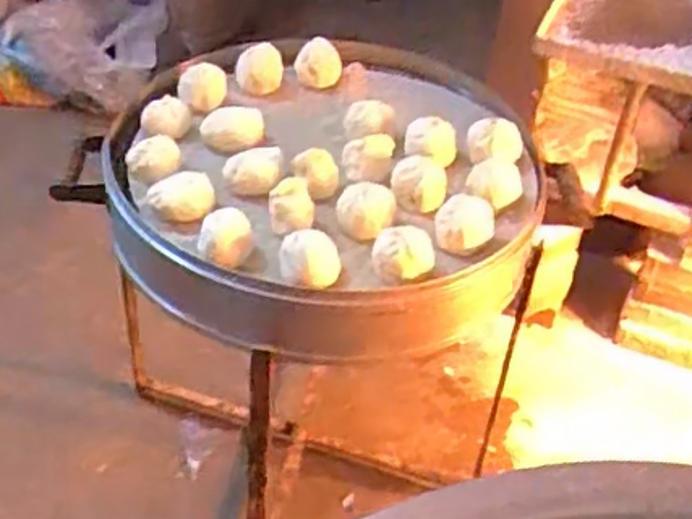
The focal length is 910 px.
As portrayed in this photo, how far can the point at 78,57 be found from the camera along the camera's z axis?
215.9 cm

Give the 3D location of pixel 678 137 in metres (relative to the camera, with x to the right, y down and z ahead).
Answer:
(0.571, -0.211, 1.594)

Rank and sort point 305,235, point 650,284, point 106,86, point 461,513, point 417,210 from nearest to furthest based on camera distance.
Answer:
point 461,513
point 305,235
point 417,210
point 650,284
point 106,86

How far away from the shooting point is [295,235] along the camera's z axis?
3.309 feet

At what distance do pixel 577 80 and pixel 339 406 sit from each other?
722 mm

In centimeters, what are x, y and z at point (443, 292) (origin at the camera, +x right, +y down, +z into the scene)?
(10.7, 3.7, 100.9)

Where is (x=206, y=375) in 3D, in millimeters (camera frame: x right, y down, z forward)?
(-235, 195, 1531)

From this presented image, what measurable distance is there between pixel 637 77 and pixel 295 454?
82.2cm

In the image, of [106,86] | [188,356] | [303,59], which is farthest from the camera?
[106,86]

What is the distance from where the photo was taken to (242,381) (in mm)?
1527

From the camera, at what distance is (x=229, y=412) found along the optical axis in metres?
1.542

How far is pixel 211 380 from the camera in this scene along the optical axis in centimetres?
153.1

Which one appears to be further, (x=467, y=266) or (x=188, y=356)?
(x=188, y=356)

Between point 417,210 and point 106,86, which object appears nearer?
point 417,210

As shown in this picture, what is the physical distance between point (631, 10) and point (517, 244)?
0.629 metres

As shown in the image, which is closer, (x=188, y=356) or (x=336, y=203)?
(x=336, y=203)

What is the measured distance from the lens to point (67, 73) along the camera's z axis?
85.80 inches

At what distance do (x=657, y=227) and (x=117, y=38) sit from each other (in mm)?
1587

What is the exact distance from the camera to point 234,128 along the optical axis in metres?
1.226

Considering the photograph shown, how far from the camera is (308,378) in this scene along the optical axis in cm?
162.5

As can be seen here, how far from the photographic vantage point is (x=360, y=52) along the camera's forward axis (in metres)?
1.455

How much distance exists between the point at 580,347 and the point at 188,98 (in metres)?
1.022

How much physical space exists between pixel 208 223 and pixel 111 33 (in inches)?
67.30
